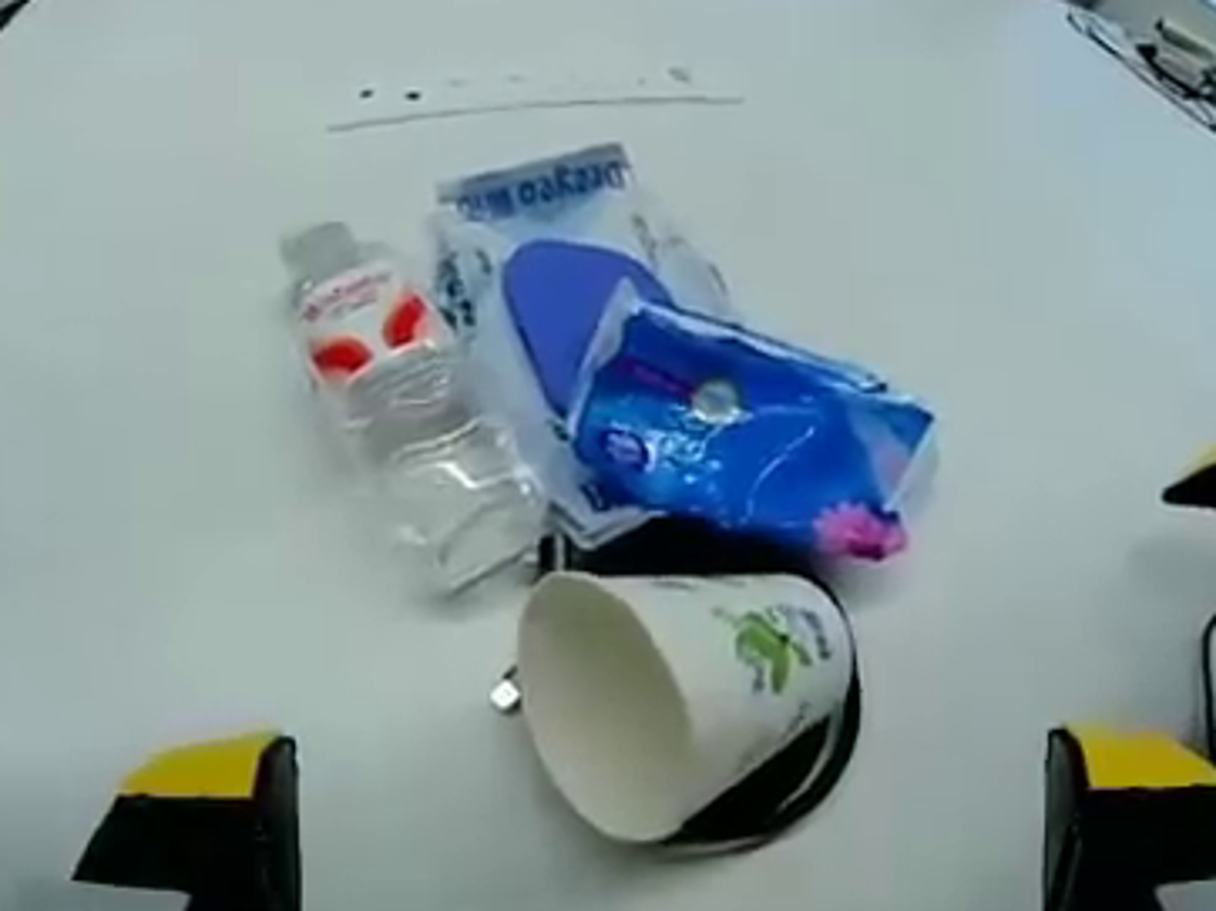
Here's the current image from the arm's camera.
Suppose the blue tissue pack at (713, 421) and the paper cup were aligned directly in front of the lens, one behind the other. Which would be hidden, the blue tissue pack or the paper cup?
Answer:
the blue tissue pack
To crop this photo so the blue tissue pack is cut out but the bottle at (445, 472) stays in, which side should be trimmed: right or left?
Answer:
right
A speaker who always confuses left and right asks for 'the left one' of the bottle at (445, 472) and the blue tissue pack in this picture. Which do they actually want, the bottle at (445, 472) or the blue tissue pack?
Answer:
the blue tissue pack
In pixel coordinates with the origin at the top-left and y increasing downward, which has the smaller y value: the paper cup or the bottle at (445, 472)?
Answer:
the bottle
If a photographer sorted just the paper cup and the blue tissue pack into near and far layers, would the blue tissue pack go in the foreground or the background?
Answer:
the background
